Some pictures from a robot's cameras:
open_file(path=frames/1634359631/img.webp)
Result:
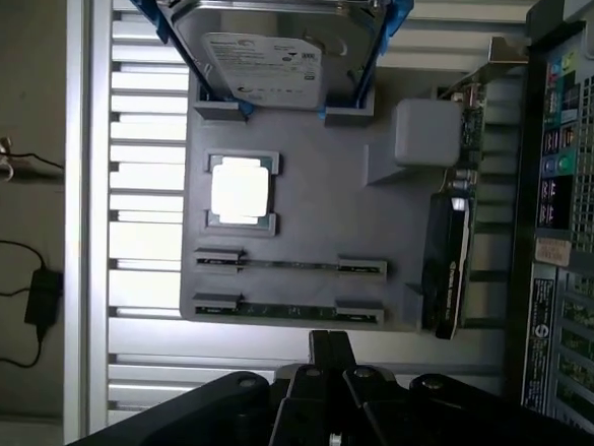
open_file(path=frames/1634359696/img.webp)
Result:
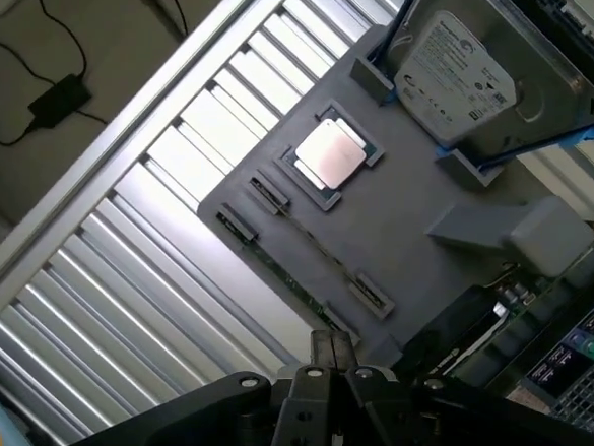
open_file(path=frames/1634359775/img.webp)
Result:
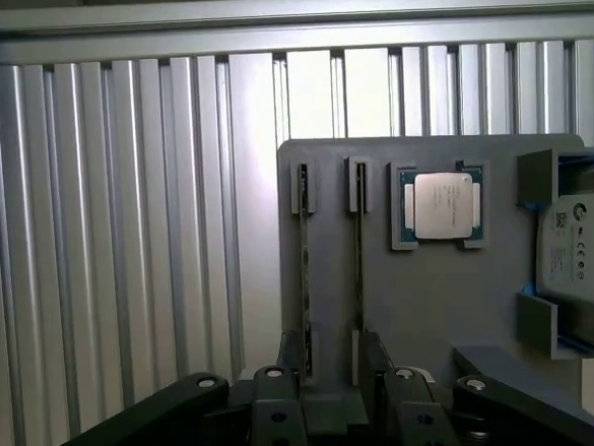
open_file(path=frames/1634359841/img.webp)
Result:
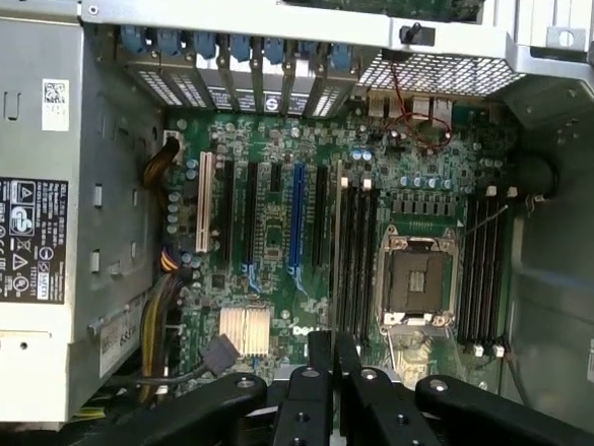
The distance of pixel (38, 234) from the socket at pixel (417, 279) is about 302 mm.
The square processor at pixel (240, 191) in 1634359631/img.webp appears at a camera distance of 301 mm.
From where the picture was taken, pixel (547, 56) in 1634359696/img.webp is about 165 mm away.
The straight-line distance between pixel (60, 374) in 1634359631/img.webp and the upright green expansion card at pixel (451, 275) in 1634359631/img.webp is 1292 mm.
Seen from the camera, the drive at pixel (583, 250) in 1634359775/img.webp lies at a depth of 221 mm.
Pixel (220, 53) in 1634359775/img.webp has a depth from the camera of 276 mm.
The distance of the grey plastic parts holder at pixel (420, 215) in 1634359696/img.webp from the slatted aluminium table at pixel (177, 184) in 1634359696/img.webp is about 195 mm.
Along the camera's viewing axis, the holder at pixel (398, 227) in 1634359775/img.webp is 260 mm out.
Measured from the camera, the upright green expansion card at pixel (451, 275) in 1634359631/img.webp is 242 mm away.
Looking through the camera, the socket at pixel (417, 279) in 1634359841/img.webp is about 373 mm away.
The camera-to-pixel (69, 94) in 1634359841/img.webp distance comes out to 205 mm.
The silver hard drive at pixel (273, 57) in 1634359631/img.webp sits 215 mm from the camera.
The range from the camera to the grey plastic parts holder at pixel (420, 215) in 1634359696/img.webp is 311 mm.
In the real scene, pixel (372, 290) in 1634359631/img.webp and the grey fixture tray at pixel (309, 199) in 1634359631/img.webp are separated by 87 mm, point to point.
